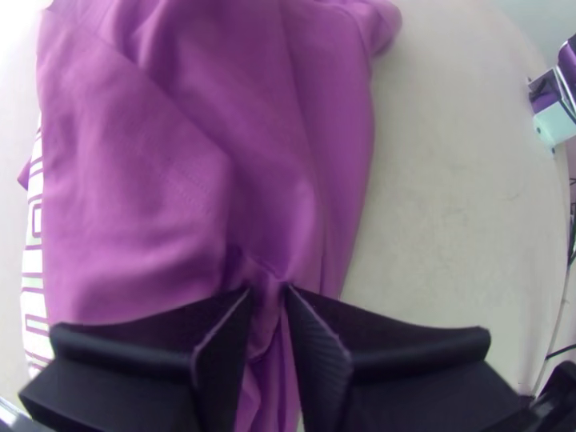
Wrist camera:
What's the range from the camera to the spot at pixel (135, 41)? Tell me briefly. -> It's roughly 7.7 centimetres from the lens.
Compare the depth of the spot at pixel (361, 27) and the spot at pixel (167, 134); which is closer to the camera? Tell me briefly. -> It looks like the spot at pixel (167, 134) is nearer.
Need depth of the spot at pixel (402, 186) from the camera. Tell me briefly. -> The spot at pixel (402, 186) sits about 15.7 centimetres away.
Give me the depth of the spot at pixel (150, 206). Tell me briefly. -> 8.4 centimetres or so.
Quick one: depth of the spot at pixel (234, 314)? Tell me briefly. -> 7.2 centimetres.
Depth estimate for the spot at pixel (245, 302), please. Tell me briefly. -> 8.7 centimetres, roughly.
